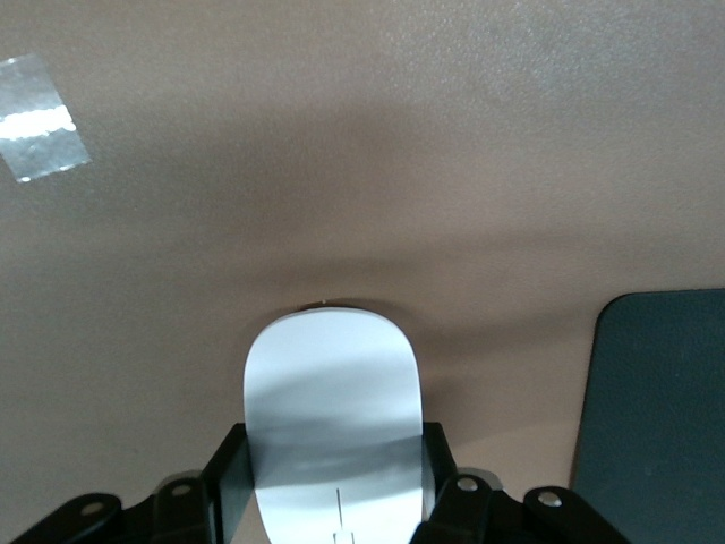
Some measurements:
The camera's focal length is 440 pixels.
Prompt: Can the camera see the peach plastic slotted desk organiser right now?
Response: no

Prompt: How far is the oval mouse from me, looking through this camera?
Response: 0.147 m or so.

